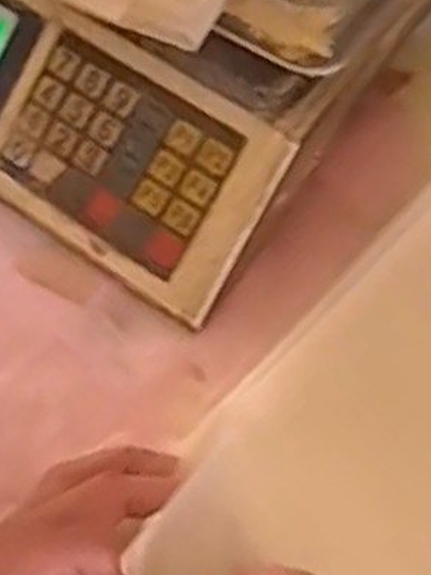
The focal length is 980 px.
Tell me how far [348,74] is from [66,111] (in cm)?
13.5

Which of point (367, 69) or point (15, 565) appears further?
point (367, 69)

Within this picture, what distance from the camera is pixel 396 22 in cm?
46.4

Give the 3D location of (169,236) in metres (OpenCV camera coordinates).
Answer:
(-0.021, -0.024, 0.455)

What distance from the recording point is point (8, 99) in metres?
0.473

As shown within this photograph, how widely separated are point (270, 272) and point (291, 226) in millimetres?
30

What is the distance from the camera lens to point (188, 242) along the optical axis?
0.452m

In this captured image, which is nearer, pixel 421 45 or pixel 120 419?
pixel 120 419

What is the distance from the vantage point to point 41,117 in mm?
468

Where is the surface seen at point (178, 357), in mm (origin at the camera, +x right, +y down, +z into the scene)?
(-17, 31, 459)

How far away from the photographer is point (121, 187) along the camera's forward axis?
459 mm

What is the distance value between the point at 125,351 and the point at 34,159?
0.103 metres

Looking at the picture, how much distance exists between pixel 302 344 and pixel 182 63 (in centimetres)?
13.9

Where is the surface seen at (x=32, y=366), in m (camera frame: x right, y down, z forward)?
(-0.083, 0.035, 0.452)

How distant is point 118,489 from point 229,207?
5.16 inches

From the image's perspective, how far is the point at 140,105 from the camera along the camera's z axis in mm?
450

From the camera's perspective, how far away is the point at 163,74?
0.444 metres

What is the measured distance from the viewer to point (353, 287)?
46.6cm

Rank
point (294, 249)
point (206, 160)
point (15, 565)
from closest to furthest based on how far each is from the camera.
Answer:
point (15, 565) < point (206, 160) < point (294, 249)

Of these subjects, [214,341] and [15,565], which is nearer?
[15,565]

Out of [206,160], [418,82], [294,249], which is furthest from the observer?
[418,82]

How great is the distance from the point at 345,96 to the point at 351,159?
0.068 meters

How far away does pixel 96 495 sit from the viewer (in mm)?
385
